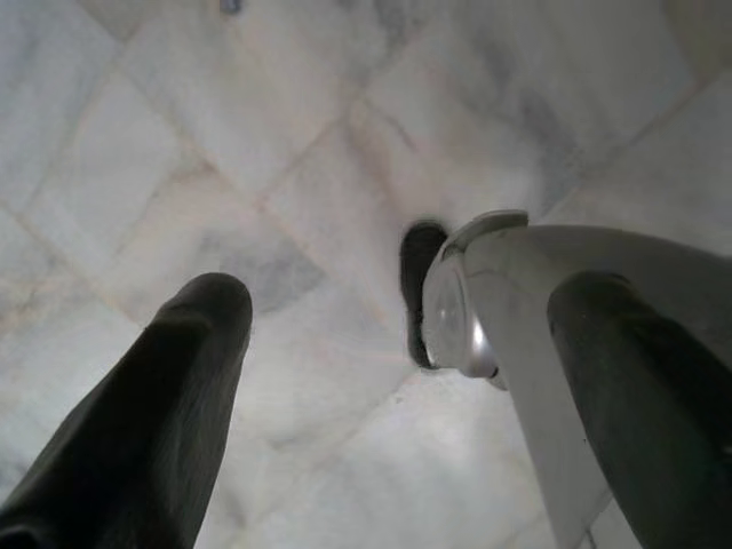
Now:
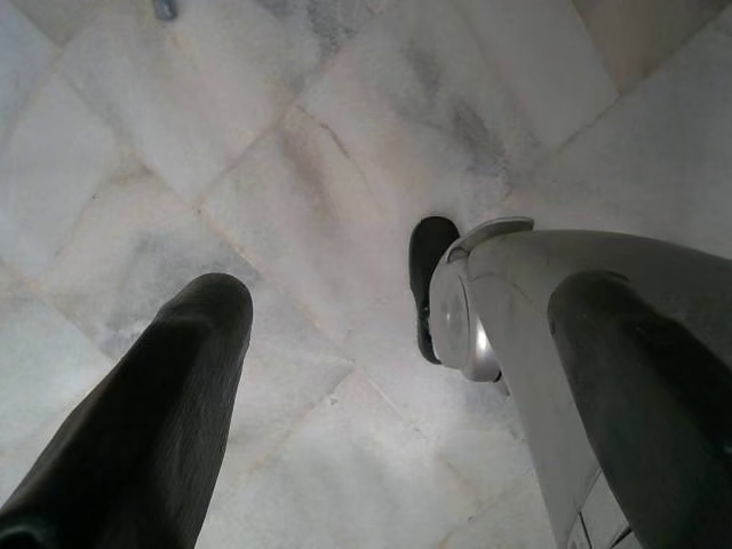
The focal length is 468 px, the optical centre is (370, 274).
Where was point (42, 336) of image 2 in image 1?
[104, 336]
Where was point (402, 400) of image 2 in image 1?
[468, 399]
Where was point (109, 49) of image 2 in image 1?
[171, 45]
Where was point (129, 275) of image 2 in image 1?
[191, 273]
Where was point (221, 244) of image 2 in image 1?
[284, 241]
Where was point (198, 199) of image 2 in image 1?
[261, 196]
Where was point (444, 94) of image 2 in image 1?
[514, 86]
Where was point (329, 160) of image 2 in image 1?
[396, 155]
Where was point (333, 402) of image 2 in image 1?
[398, 400]
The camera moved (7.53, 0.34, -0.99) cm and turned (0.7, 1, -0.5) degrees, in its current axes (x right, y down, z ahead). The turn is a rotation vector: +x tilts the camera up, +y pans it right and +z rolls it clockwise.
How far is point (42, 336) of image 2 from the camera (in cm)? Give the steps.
Same point in image 1: (104, 336)
Lens distortion: small
Corrected for the turn = (104, 336) rotated by (-0.7, -1, 0.5) degrees = (92, 340)
Disparity in x = 92 - 42 = 50 px
Pixels from centre = 92 - 370 = -278 px
Depth = (focal length · move right - pixels from centre · move ahead) / disparity = (468 · 7.53 - (-278) · (-0.99)) / 50 = (3524.04 - 275.22) / 50 = 3248.82 / 50 = 65.0 cm
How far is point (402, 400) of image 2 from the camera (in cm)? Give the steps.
Same point in image 1: (468, 399)
Lens distortion: small
Corrected for the turn = (468, 399) rotated by (-0.7, -1, 0.5) degrees = (459, 406)
Disparity in x = 459 - 402 = 57 px
Pixels from centre = 459 - 370 = 89 px
Depth = (focal length · move right - pixels from centre · move ahead) / disparity = (468 · 7.53 - 89 · (-0.99)) / 57 = (3524.04 - (-88.11)) / 57 = 3612.15 / 57 = 63.4 cm
